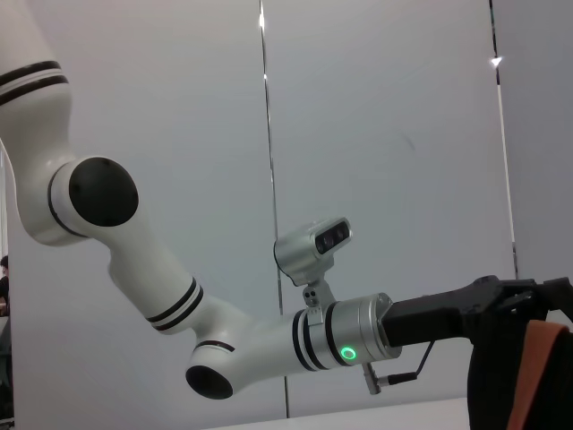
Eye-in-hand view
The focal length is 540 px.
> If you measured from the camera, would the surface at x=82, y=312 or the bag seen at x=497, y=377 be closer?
bag seen at x=497, y=377
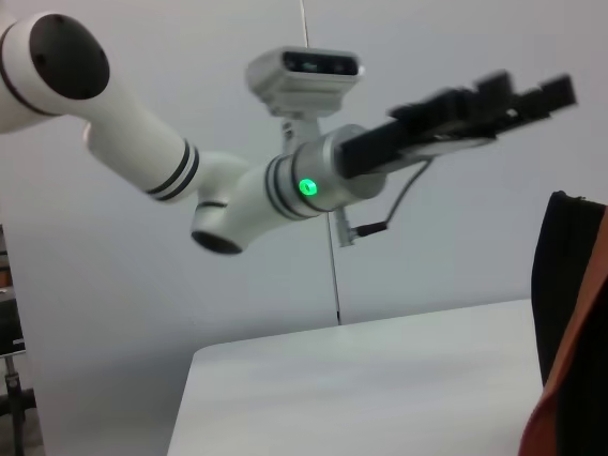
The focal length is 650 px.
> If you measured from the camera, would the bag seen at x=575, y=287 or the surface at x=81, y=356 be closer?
bag seen at x=575, y=287
